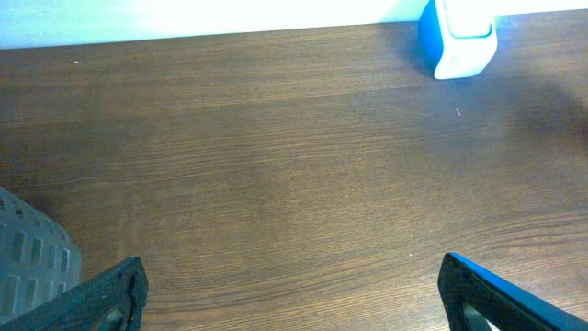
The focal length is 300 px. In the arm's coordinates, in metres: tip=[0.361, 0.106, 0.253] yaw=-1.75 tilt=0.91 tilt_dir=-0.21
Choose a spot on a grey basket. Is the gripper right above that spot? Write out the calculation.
Grey basket: at (39, 252)
Spot straight below the gripper: (282, 301)
Gap right in the image ≈ -0.215 m
Gap up in the image ≈ 0.032 m
Image right, in the arm's axes = (cos(yaw), sin(yaw)) = (cos(-1.75), sin(-1.75)) = (-0.178, -0.984)
Image up, in the arm's axes = (-sin(yaw), cos(yaw)) = (0.984, -0.178)
Move = gap right × image right + gap up × image up = -0.215 × (-0.178, -0.984) + 0.032 × (0.984, -0.178) = (0.070, 0.206) m
Target = tip + move = (0.361, 0.106) + (0.070, 0.206) = (0.431, 0.312) m
Length of the move = √(0.070² + 0.206²) = 0.218 m
Lined up (within 0.02 m)? 0.218 ≥ 0.02, so no
